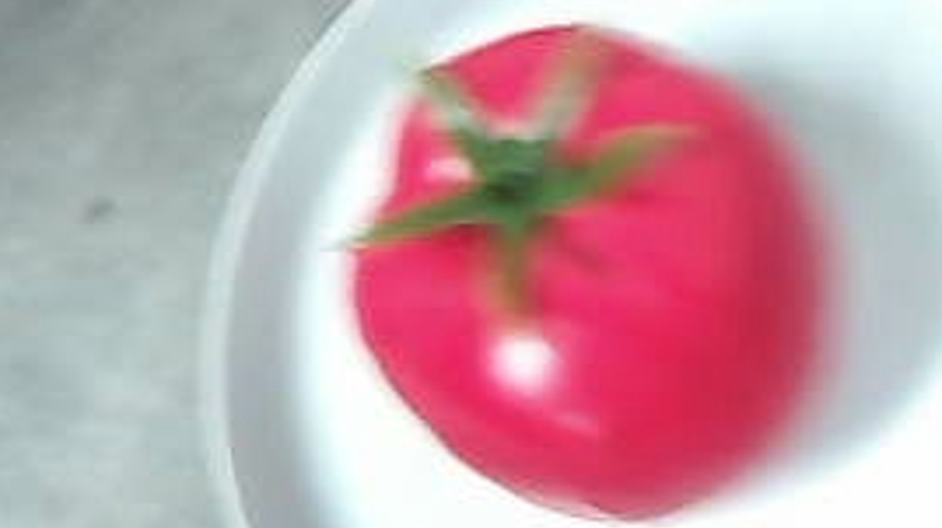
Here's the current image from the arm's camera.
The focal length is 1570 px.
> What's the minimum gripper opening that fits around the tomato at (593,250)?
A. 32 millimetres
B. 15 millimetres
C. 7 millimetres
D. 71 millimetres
D.
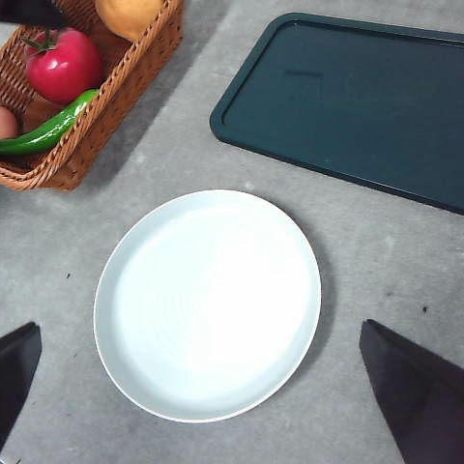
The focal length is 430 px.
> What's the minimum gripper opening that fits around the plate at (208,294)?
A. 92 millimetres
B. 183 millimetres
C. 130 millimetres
B.
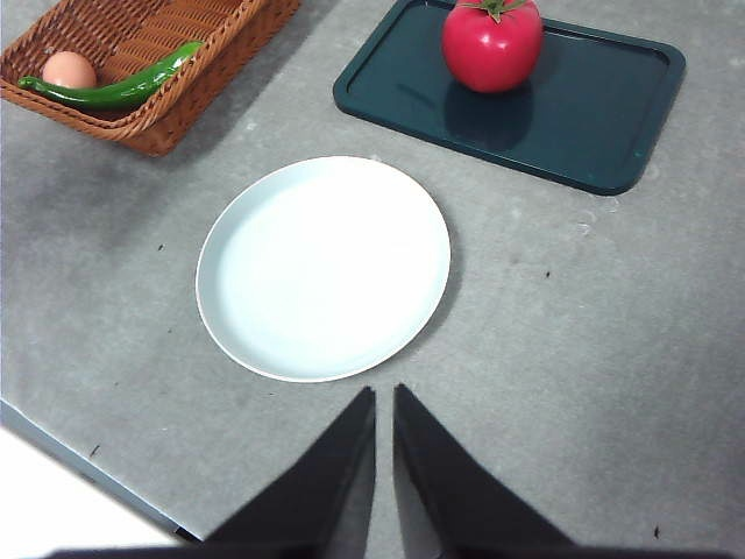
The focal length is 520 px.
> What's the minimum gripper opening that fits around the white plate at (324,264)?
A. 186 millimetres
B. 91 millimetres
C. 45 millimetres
A.
